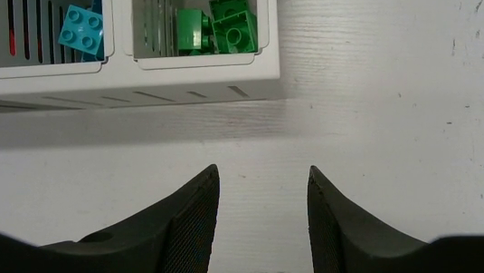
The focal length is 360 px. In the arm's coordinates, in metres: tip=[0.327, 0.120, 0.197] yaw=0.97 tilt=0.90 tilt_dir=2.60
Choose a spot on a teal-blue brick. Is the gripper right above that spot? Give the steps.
Teal-blue brick: pixel (82, 30)
Where the gripper would land: (285, 154)
Offset right in the picture ≈ -0.154 m
Offset up in the picture ≈ 0.096 m
Picture right, in the arm's axes = (cos(yaw), sin(yaw)) = (cos(0.97), sin(0.97)) = (0.565, 0.825)
Picture up, in the arm's axes = (-sin(yaw), cos(yaw)) = (-0.825, 0.565)
Move = offset right * picture right + offset up * picture up = -0.154 * (0.565, 0.825) + 0.096 * (-0.825, 0.565) = (-0.166, -0.073) m
Target = tip + move = (0.327, 0.120) + (-0.166, -0.073) = (0.161, 0.047) m
Distance to move = sqrt((-0.166)^2 + (-0.073)^2) = 0.181 m
Lined up (within 0.02 m)? 0.181 >= 0.02, so no
